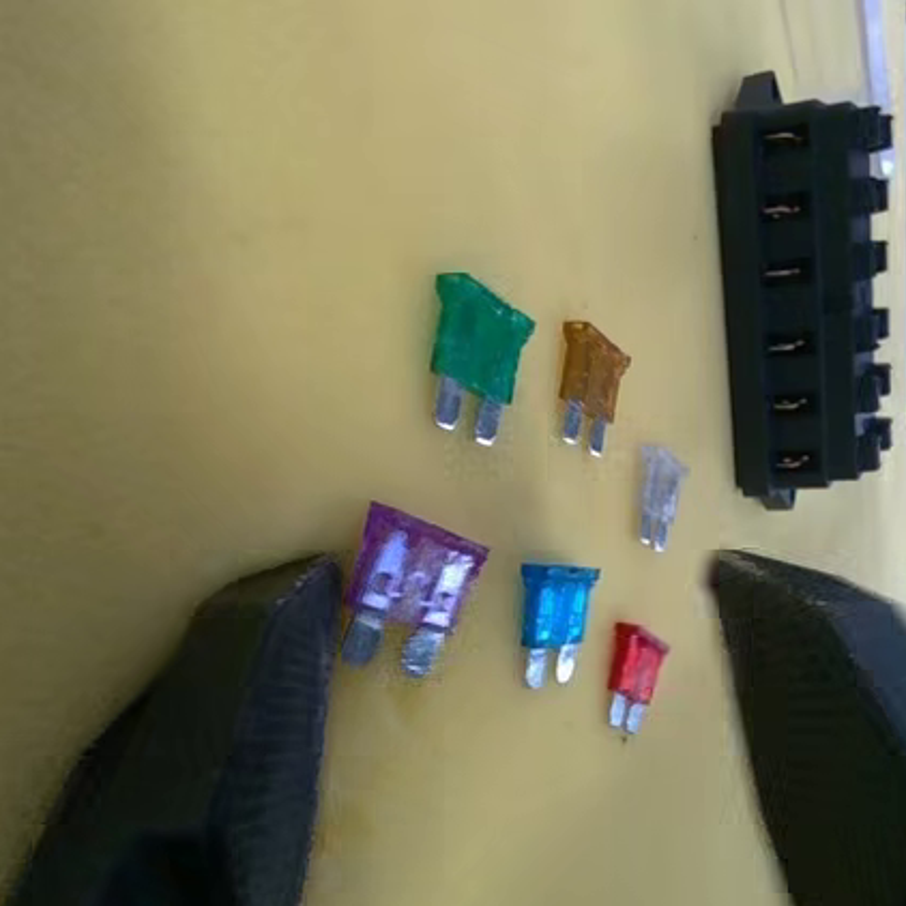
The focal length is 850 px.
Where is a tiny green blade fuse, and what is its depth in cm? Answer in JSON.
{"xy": [479, 338], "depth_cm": 11.4}
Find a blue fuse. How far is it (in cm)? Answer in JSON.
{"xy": [557, 589], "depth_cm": 13.2}
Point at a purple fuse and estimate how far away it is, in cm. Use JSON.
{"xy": [413, 578], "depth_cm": 10.3}
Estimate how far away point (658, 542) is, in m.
0.174
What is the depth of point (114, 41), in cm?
7.4
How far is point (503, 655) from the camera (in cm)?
12.6
